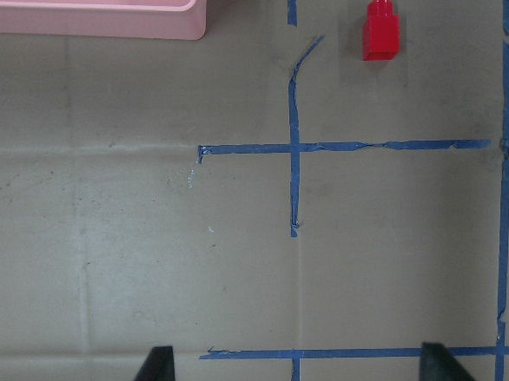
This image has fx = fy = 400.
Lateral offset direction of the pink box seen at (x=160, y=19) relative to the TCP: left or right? left
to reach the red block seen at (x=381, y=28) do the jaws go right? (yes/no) yes
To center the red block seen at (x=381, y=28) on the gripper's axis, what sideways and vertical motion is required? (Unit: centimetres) 10.8 to the right; 22.1 up
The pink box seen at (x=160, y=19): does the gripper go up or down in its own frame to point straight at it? up
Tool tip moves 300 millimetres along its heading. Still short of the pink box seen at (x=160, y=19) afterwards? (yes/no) no
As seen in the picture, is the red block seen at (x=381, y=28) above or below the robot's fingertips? above
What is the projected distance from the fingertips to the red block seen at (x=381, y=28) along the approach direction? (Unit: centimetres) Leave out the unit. 27.7
